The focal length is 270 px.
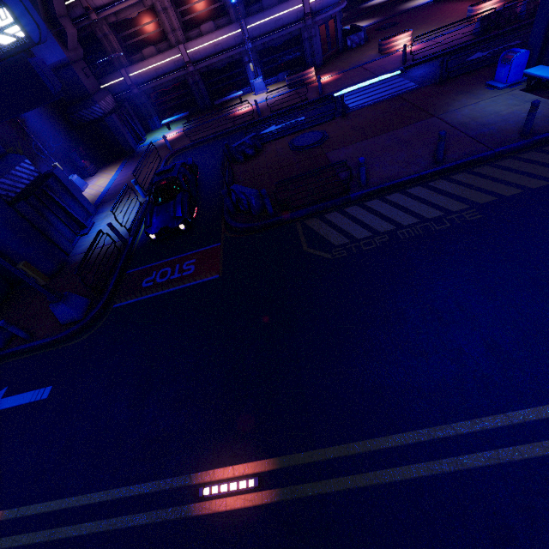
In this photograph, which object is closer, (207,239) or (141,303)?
(141,303)

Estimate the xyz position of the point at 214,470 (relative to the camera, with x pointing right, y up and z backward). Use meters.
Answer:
(-1.22, -3.94, -5.52)

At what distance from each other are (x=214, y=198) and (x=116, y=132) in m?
14.2

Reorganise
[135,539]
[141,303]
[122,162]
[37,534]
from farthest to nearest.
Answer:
[122,162]
[141,303]
[37,534]
[135,539]

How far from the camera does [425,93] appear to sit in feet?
45.9

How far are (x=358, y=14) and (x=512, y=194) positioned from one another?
140 ft

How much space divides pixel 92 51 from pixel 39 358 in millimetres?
24746

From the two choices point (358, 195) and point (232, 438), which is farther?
point (358, 195)

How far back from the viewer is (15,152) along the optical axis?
53.5 ft

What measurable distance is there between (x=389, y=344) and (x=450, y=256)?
123 inches

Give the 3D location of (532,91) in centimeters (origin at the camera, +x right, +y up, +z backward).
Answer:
(1058, 752, -1127)

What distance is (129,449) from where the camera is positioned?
6.30 metres

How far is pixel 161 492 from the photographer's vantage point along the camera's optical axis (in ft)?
18.1

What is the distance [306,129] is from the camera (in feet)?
50.1

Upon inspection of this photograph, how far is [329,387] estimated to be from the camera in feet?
19.5

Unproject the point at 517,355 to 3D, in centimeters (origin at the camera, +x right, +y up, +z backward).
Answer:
(474, -158, -535)

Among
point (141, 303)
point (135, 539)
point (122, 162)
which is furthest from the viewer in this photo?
point (122, 162)

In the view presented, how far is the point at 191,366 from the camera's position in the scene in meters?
7.30

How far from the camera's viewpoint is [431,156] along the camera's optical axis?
10219 millimetres

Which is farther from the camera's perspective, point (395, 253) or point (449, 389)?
point (395, 253)

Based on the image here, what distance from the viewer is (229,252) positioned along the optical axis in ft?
33.3

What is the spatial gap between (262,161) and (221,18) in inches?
619

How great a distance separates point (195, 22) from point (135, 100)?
7.75m
